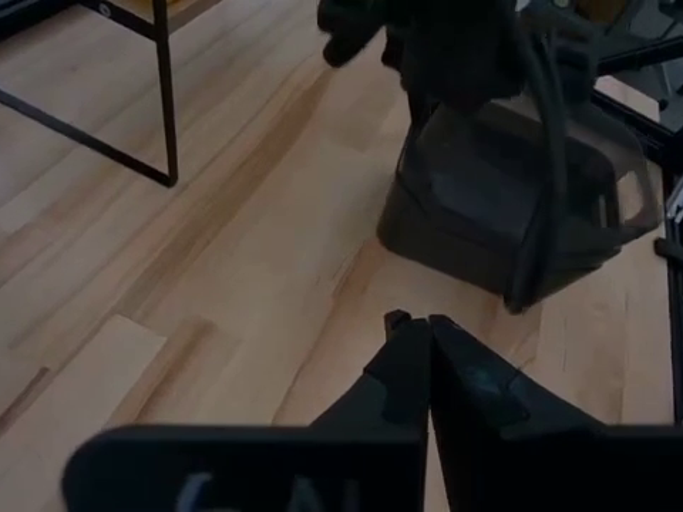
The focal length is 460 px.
what is distance of the point at (670, 91) to the camera Answer: 262.4 cm
Say the depth of the point at (293, 83). Answer: 53.6 cm
In terms of distance from the camera, does the point at (467, 482) exceed the point at (219, 201)? Write 1 for yes and 0 for no. Answer: 0
For the point at (285, 417) and the point at (69, 101), whose distance to the camera is larger? Answer: the point at (69, 101)
Distance from camera to the point at (40, 421): does it exceed 40 cm? Write 1 for yes and 0 for no. Answer: 0
Calculate the distance from the point at (467, 482) to the point at (670, 91). Answer: 340.8 cm
What is the Euclidean distance between the point at (293, 83) and the point at (285, 417)? Answer: 37.4 cm
